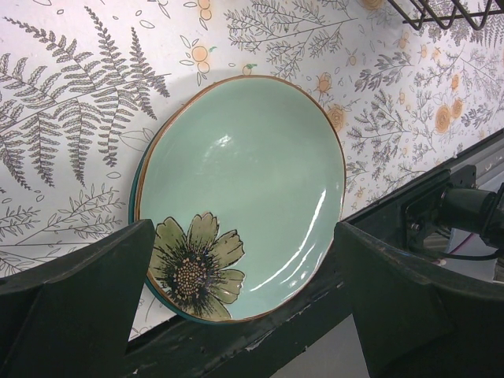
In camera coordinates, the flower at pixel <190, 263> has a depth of 23.7 centimetres.
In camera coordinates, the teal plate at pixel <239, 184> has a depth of 25.4 centimetres.
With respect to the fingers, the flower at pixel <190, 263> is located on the left.
